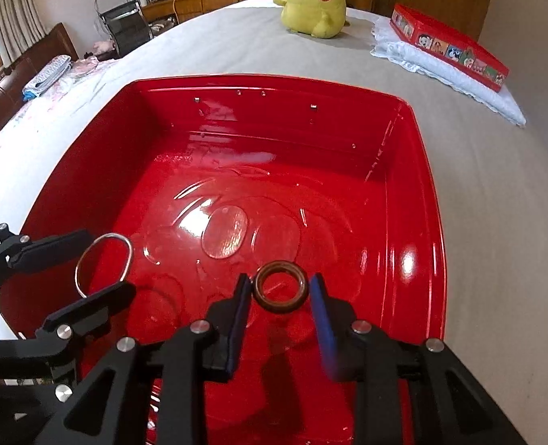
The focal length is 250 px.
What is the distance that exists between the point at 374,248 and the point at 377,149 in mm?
85

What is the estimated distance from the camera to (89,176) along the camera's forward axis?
161 millimetres

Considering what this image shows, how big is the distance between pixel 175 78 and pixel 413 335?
246 mm

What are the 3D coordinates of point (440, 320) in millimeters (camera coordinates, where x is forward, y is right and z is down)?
(77, 66, 39)

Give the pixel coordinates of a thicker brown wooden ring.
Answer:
[281,286]

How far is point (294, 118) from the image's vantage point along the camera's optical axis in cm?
18.9

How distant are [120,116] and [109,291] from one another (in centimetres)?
16.6

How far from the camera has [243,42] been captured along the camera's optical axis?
36.0 centimetres

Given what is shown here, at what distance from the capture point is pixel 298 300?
117mm

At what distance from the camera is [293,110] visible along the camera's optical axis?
0.183m

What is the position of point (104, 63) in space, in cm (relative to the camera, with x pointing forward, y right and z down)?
(126.2, -132.2, -122.1)

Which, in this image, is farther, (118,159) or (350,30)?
(350,30)

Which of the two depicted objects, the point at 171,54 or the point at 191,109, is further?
the point at 171,54

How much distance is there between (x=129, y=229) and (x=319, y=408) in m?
0.189

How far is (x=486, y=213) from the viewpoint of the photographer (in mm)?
175

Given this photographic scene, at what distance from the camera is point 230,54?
1.072 ft

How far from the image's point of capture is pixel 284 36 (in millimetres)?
372

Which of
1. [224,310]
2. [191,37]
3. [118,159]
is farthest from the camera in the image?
[191,37]
